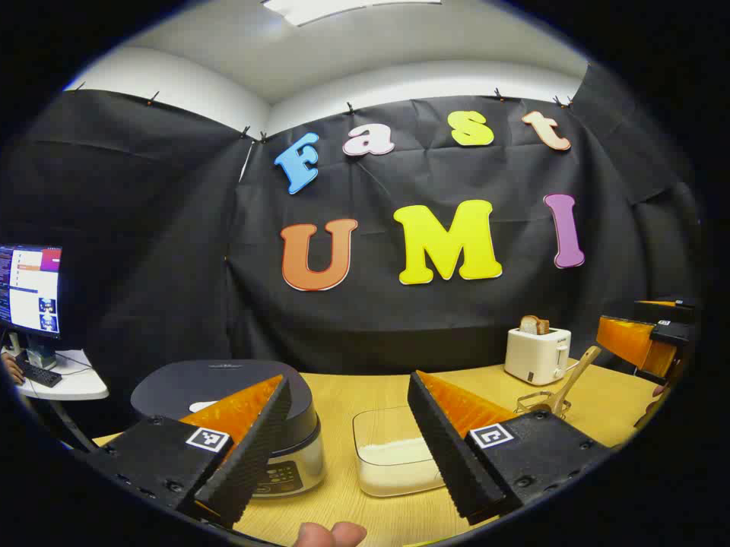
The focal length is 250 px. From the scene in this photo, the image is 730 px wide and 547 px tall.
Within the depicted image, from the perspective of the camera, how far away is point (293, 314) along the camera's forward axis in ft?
2.631

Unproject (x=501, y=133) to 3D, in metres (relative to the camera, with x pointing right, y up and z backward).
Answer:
(0.529, 0.604, -0.661)

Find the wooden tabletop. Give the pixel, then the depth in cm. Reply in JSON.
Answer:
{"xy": [340, 395], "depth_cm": 58.1}

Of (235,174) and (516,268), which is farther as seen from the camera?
(235,174)

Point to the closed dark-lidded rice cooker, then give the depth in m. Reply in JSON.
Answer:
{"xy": [302, 428], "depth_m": 0.161}

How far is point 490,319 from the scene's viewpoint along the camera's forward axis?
26.06 inches

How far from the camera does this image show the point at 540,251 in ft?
2.000

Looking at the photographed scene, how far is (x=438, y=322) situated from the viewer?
27.64 inches

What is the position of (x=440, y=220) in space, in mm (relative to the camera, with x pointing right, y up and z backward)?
(240, 188, -719)

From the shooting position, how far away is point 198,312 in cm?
78.9

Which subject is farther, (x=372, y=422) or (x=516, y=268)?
(x=516, y=268)

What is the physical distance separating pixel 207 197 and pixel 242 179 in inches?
9.43

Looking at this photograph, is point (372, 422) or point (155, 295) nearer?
point (372, 422)

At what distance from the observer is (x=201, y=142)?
2.561ft

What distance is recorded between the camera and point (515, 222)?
0.639 metres

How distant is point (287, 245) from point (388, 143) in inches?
23.98

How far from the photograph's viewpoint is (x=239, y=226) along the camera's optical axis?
0.968 metres

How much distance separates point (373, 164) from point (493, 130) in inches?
20.16

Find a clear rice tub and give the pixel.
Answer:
[392,455]

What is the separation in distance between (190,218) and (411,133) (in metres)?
0.986
